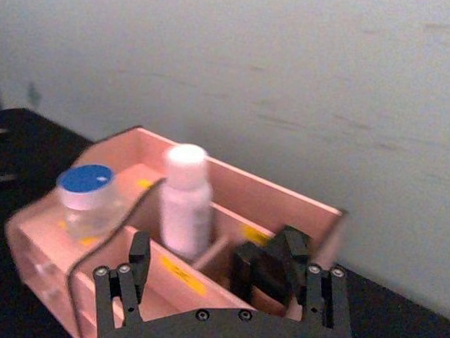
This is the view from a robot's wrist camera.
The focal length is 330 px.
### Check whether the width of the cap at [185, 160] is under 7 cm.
Yes

